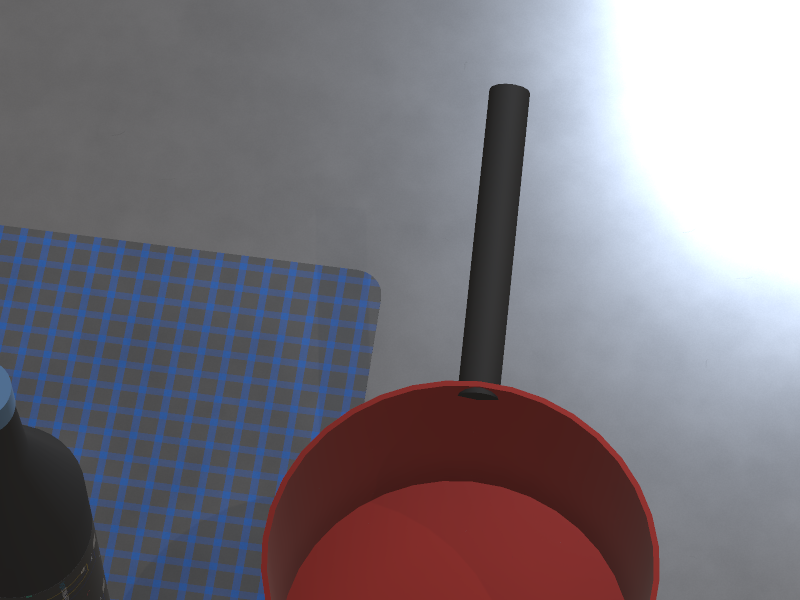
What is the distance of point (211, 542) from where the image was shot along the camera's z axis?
1.623 meters

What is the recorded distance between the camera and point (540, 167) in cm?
173.7

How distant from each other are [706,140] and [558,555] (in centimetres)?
28.2

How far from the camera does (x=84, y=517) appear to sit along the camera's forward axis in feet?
4.707

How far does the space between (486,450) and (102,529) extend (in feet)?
0.705

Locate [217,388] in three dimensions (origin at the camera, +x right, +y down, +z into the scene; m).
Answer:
(-0.102, 0.049, 1.667)

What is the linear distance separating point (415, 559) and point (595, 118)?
303 mm

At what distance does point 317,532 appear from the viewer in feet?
5.277

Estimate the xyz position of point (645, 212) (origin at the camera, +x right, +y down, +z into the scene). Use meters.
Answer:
(0.142, -0.051, 1.723)

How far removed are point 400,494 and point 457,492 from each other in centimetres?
3.1

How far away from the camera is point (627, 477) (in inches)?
59.70

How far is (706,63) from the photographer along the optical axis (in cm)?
177.1

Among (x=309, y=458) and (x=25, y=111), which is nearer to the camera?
(x=309, y=458)

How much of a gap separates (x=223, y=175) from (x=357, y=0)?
0.474 feet

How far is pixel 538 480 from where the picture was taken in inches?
63.38

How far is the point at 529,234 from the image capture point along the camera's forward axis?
5.628 feet

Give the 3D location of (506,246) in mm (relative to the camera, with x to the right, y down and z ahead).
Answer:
(56, -28, 1565)

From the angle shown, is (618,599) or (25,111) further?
(25,111)

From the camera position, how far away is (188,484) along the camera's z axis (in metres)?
1.639

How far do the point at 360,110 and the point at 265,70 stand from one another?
0.206ft

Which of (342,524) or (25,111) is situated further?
(25,111)
